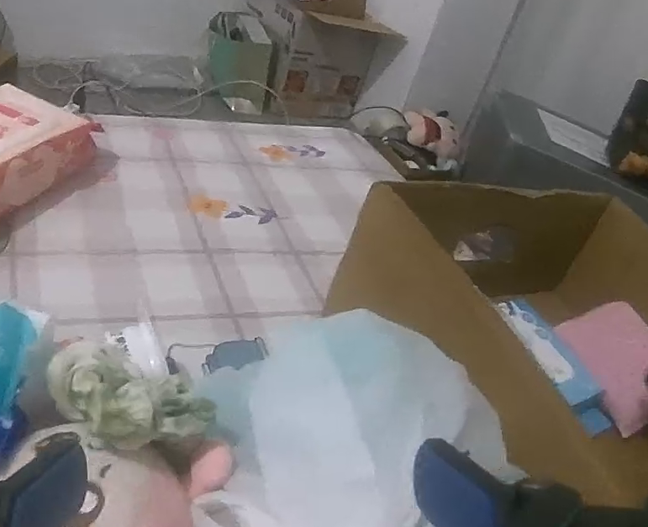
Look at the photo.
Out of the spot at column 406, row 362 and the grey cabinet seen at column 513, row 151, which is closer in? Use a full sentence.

When the spot at column 406, row 362 and the grey cabinet seen at column 513, row 151 are compared by distance to the camera, the closer is the spot at column 406, row 362.

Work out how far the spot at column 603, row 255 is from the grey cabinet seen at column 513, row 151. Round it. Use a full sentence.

The estimated distance from the grey cabinet seen at column 513, row 151 to the spot at column 603, row 255 is 0.65 m.

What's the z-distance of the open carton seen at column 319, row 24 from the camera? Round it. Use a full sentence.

The z-distance from the camera to the open carton seen at column 319, row 24 is 1.70 m.

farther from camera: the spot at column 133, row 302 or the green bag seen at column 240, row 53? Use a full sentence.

Of the spot at column 133, row 302 and the green bag seen at column 240, row 53, the one with the larger depth is the green bag seen at column 240, row 53.

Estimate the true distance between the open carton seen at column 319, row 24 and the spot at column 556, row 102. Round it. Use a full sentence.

In the real scene, the open carton seen at column 319, row 24 and the spot at column 556, row 102 are separated by 0.70 m, point to point.

